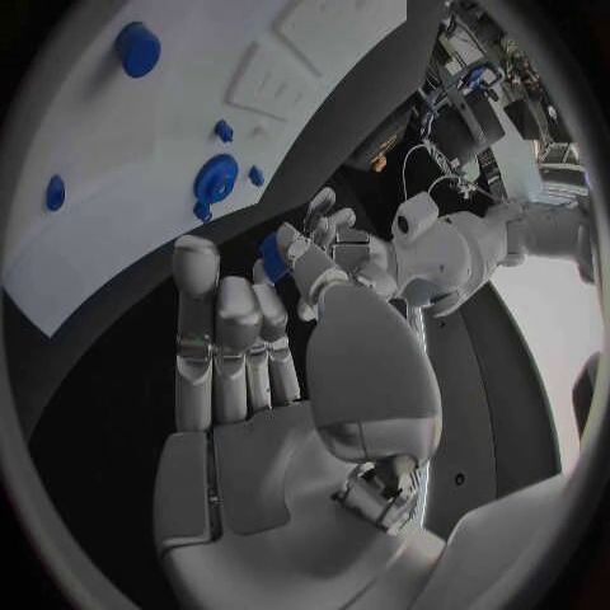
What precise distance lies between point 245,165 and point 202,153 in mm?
86

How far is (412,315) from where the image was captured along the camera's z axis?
2.09 m

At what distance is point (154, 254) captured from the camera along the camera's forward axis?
0.604 feet

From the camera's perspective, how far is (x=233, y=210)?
278 mm

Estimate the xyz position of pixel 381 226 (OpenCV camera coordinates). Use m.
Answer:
(1.342, -1.007, 2.488)

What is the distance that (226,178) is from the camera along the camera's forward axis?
0.563 feet

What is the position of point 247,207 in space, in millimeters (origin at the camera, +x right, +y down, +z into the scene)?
(-110, -162, 327)

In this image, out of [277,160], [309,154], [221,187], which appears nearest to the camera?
[221,187]

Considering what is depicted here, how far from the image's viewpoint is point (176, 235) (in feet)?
0.64

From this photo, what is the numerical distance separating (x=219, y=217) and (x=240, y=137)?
0.461 feet

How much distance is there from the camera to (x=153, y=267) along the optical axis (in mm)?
201

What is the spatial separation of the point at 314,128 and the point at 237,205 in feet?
0.60

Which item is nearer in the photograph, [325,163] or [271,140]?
[271,140]

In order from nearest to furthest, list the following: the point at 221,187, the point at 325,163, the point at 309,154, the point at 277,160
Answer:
the point at 221,187
the point at 277,160
the point at 309,154
the point at 325,163

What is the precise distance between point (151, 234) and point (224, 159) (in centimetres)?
11.1

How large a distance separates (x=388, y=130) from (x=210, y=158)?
156.5cm

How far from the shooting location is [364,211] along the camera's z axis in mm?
2412

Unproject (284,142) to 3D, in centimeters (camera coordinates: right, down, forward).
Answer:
(-2.5, -20.5, 22.6)

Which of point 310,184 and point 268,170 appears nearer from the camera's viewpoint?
point 268,170

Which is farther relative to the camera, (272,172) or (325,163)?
(325,163)

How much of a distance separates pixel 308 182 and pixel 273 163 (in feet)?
0.89

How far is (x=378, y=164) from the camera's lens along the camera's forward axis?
1614 mm

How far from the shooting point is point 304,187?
50.9cm
